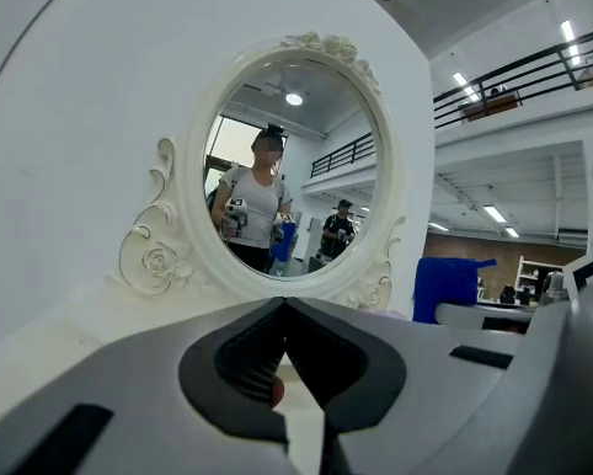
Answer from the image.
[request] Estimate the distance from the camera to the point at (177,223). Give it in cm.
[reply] 29.8 centimetres
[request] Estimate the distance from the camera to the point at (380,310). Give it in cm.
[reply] 48.7 centimetres
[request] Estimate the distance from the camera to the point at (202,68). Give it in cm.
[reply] 25.4 centimetres
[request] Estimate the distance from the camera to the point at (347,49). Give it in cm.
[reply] 32.6 centimetres
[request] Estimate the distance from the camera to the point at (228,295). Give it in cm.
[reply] 35.6 centimetres
